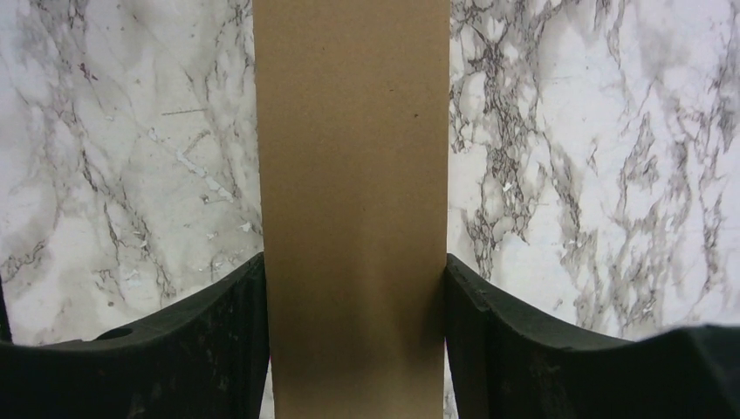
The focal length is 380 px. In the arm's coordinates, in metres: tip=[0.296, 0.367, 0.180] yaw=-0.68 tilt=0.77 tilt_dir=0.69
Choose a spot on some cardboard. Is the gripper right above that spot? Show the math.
Cardboard: at (352, 56)
Where the gripper would land: (359, 259)
Gap right in the image: about -0.005 m
Gap up in the image: about 0.070 m
Image right, in the arm's axes = (cos(yaw), sin(yaw)) = (cos(-0.68), sin(-0.68)) = (0.778, -0.629)
Image up, in the arm's axes = (-sin(yaw), cos(yaw)) = (0.629, 0.778)
Move = gap right * image right + gap up * image up = -0.005 * (0.778, -0.629) + 0.070 * (0.629, 0.778) = (0.040, 0.058) m
New position = tip + move = (0.296, 0.367) + (0.040, 0.058) = (0.336, 0.425) m
Length of the move = sqrt(0.040^2 + 0.058^2) = 0.070 m
Lined up (within 0.02 m)? 0.070 >= 0.02, so no
